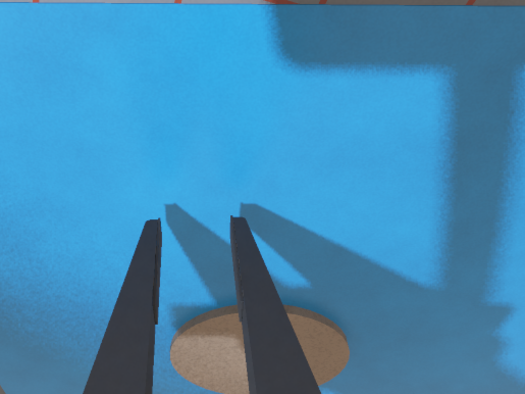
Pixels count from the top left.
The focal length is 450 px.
The distance from the camera to the coaster @ <221, 348> is 21 centimetres.
Of pixel <328, 293> and pixel <189, 230>, the fingers are closer to pixel <189, 230>.
With respect to the fingers, the coaster @ <221, 348> is located on the right.
